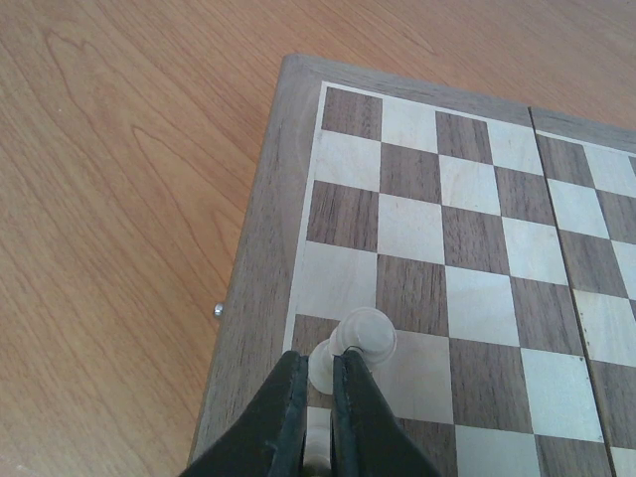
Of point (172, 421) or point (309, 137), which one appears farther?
point (309, 137)

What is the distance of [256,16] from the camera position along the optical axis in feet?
0.85

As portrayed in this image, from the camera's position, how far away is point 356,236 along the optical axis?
163 mm

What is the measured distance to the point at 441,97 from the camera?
215 mm

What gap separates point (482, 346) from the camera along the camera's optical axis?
15.0 centimetres

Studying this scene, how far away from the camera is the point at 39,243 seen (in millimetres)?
162

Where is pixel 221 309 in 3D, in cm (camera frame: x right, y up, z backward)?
(-4.0, -3.0, -16.1)

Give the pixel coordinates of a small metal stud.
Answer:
[218, 308]

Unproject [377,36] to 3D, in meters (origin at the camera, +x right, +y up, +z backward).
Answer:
(0.041, 0.142, -0.273)

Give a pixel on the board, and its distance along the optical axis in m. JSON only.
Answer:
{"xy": [477, 257], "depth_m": 0.169}

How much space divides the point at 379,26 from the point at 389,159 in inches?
5.85

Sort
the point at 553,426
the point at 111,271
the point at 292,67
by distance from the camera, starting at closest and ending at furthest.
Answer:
the point at 553,426 → the point at 111,271 → the point at 292,67

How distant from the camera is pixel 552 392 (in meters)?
0.15

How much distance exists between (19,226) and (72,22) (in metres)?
0.14

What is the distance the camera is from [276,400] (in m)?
0.07

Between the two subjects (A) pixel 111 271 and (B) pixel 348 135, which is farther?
(B) pixel 348 135

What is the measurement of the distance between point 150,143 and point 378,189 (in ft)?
0.38

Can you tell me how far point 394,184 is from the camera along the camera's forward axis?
18.0 centimetres

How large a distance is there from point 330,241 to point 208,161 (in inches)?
3.22
